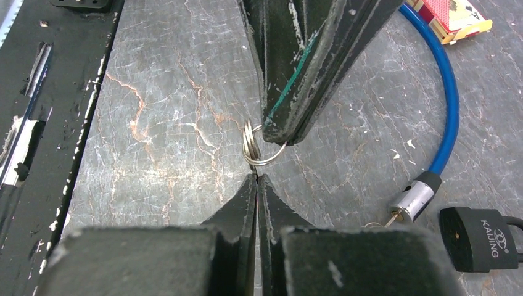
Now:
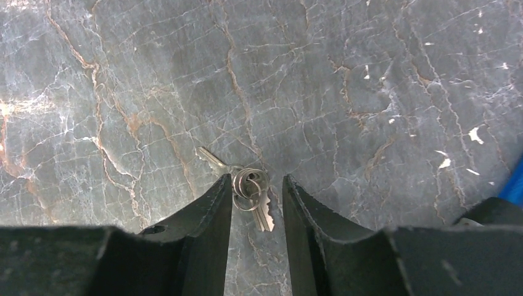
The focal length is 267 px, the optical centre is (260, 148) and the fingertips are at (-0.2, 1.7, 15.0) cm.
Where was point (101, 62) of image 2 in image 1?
[204, 86]
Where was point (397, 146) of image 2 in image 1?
[369, 145]
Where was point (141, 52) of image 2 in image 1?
[228, 84]
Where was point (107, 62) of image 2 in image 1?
[207, 86]
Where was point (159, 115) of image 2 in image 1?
[235, 116]
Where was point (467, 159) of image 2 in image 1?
[408, 155]
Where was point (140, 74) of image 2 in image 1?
[226, 94]
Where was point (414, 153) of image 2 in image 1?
[379, 149]
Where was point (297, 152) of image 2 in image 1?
[314, 143]
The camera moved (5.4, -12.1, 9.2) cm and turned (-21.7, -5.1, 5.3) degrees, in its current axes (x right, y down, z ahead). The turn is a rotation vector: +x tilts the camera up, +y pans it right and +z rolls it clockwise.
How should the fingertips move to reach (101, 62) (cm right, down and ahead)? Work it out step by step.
Match in image 1: (204, 86)
Lens distortion: small
Without the rotation = (204, 86) rotated by (21.7, 5.1, -5.3) degrees = (209, -29)
Parallax in x = 209 - 101 = 108 px
Pixels from centre = 209 - 260 = -51 px
Depth = (focal length * move right - pixels from centre * move ahead) / parallax = (267 * 5.4 - (-51) * 9.2) / 108 = (1441.8 - (-469.2)) / 108 = 1911 / 108 = 17.7 cm
Right of the camera = (x - centre x) * depth / focal length = (101 - 260) * 17.7 / 267 = -10.5 cm
Down from the camera = (y - centre y) * depth / focal length = (62 - 148) * 17.7 / 267 = -5.7 cm
From the fingertips = (right, down, depth) - fingertips = (-10.5, -5.7, 17.7) - (-0.2, 1.7, 15.0) = (-10.3, -7.4, 2.7) cm
If I closed now, would that point be between the fingertips? no
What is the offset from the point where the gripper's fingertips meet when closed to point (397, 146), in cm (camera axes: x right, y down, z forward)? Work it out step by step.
Match in image 1: (369, 145)
Lens distortion: small
Without the rotation = (369, 145) rotated by (21.7, 5.1, -5.3) degrees = (404, 22)
Parallax in y = 22 - 146 = -124 px
Pixels from centre = 22 - 148 = -126 px
Depth = (focal length * move down - pixels from centre * move ahead) / parallax = (267 * (-12.1) - (-126) * 9.2) / (-124) = (-3230.7 - (-1159.2)) / (-124) = -2071.5 / (-124) = 16.7 cm
Right of the camera = (x - centre x) * depth / focal length = (397 - 260) * 16.7 / 267 = 8.6 cm
Down from the camera = (y - centre y) * depth / focal length = (146 - 148) * 16.7 / 267 = -0.1 cm
From the fingertips = (right, down, depth) - fingertips = (8.6, -0.1, 16.7) - (-0.2, 1.7, 15.0) = (8.8, -1.8, 1.7) cm
If I closed now, would that point be between the fingertips? no
